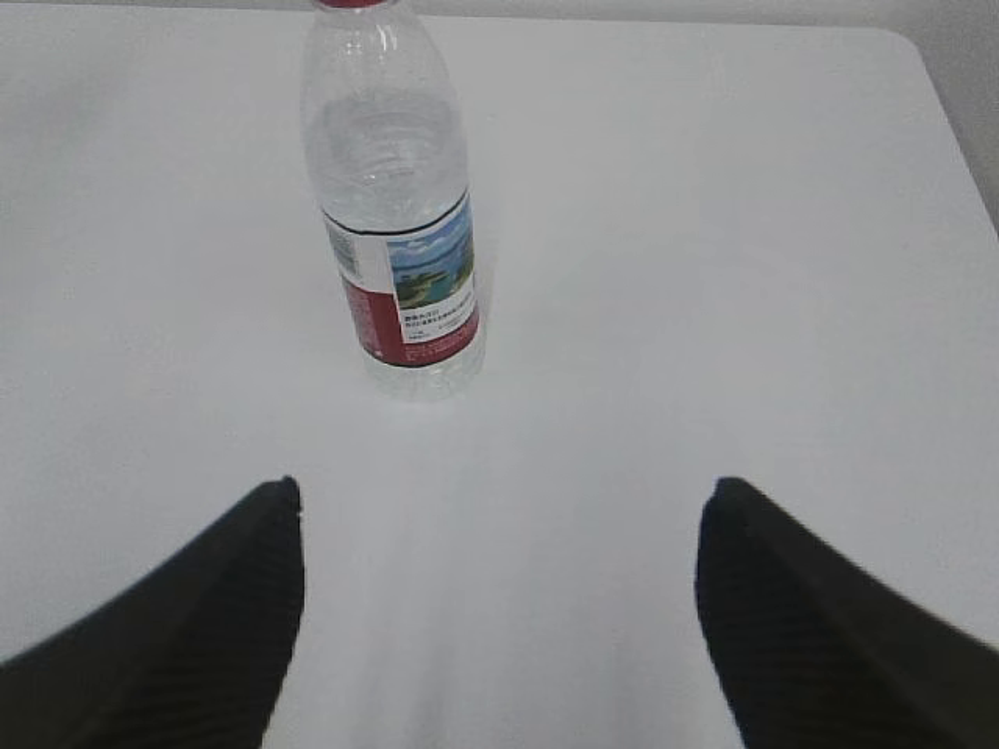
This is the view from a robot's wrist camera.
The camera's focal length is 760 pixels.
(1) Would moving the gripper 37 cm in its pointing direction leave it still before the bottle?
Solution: No.
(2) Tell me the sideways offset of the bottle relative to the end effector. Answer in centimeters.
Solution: Left 4 cm.
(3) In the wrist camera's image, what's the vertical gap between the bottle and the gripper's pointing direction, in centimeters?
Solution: Up 3 cm.
